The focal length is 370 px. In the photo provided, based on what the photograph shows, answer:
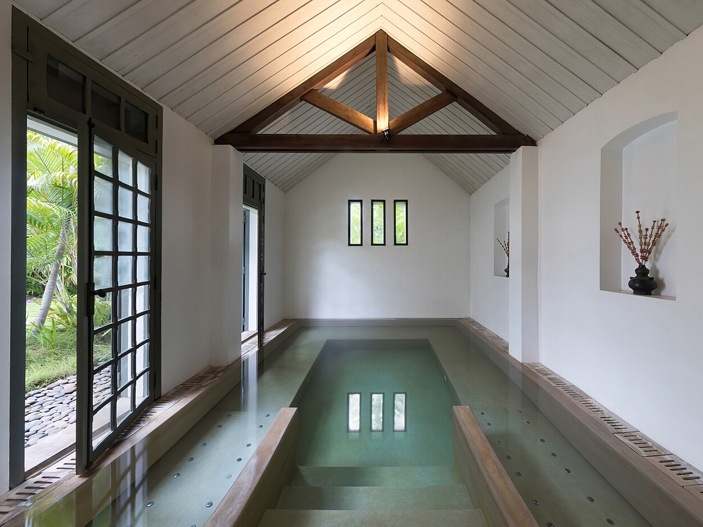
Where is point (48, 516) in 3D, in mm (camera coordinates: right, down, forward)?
(-1416, 1186, 1804)

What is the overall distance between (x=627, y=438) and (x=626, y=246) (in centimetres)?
153

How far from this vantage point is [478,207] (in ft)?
24.0

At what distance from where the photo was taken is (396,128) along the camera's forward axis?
13.9ft

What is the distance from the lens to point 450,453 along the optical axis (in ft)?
9.60

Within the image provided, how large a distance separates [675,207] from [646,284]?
0.58 m

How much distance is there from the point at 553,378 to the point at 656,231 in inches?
69.4

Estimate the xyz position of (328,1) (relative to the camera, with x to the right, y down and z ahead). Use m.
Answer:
(-0.19, -2.22, 3.16)

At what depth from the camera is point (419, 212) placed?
8038mm

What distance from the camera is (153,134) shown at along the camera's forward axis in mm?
3134

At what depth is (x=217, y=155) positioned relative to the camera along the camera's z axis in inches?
174

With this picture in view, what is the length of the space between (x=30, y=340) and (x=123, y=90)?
14.0 feet

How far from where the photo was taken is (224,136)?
438 centimetres

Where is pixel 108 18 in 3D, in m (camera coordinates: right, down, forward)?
(-1.46, -1.48, 2.31)

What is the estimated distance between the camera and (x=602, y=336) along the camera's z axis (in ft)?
10.1

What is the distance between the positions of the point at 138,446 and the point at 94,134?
2000 mm

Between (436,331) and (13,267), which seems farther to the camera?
(436,331)

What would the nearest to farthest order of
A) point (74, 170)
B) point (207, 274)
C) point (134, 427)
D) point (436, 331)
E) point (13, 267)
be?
point (13, 267), point (134, 427), point (207, 274), point (74, 170), point (436, 331)

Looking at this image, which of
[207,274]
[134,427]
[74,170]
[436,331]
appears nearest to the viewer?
[134,427]

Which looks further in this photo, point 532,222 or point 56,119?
point 532,222

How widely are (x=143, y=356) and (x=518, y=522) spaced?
2819 mm

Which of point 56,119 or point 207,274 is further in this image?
point 207,274

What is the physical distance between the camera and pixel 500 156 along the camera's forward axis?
17.6ft
